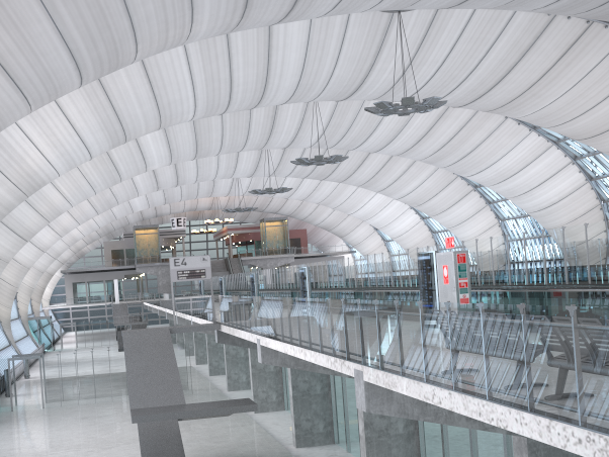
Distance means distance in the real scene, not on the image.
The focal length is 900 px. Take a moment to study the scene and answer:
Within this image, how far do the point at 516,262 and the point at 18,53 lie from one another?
52.8ft

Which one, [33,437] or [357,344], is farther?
[33,437]

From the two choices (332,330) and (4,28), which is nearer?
(332,330)

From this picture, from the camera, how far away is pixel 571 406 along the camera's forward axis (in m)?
7.93

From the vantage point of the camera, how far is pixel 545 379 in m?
8.36

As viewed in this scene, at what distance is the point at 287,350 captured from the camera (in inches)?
806

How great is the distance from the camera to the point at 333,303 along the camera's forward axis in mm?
16029

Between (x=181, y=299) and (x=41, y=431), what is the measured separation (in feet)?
34.9

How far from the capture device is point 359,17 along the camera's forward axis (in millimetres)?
45142

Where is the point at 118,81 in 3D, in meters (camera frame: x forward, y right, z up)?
(43.88, -9.05, 7.15)

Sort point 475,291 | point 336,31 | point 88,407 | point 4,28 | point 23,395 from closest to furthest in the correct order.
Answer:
1. point 475,291
2. point 4,28
3. point 336,31
4. point 88,407
5. point 23,395

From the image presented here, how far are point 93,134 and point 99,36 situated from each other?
1807 cm

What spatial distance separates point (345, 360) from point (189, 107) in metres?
35.1

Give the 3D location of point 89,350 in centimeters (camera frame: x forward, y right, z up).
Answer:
(5415, -1314, -745)

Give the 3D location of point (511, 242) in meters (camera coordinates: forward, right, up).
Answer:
(23.06, 5.27, -0.36)

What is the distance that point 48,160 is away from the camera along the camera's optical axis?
1818 inches

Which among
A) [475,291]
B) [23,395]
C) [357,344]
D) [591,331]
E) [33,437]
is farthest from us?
[23,395]

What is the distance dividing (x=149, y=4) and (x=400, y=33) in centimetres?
2060

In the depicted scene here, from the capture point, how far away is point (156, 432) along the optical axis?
30.8m

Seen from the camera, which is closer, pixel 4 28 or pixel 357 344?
pixel 357 344

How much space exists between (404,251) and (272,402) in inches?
630

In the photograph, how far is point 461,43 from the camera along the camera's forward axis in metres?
48.1

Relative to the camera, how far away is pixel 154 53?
3346 centimetres
